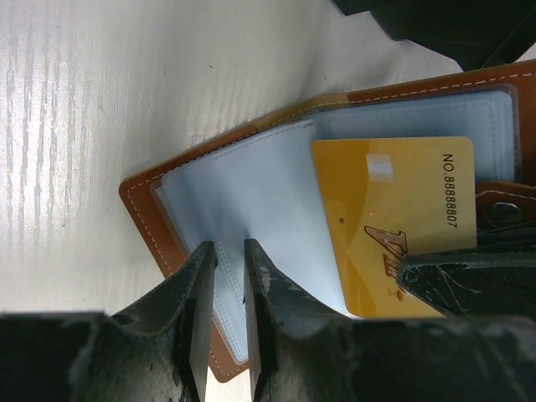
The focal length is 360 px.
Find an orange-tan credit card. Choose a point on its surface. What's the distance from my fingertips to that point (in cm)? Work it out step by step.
Where the fingertips would meet: pixel (227, 247), depth: about 14.9 cm
Orange-tan credit card: pixel (397, 182), depth: about 11.9 cm
Ahead = object depth - fingertip depth = 11.9 - 14.9 = -3.0 cm
Right of the fingertips: about 5.7 cm
Down from the fingertips: about -2.5 cm
Straight-line distance = sqrt(ahead^2 + right^2 + down^2) = sqrt((-3.0)^2 + 5.7^2 + (-2.5)^2) = 6.9 cm
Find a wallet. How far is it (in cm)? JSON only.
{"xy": [229, 193], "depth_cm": 14.0}
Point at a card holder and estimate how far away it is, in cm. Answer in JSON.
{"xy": [533, 77], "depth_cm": 9.4}
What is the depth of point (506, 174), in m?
0.104
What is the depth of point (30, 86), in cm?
11.6
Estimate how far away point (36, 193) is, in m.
0.127
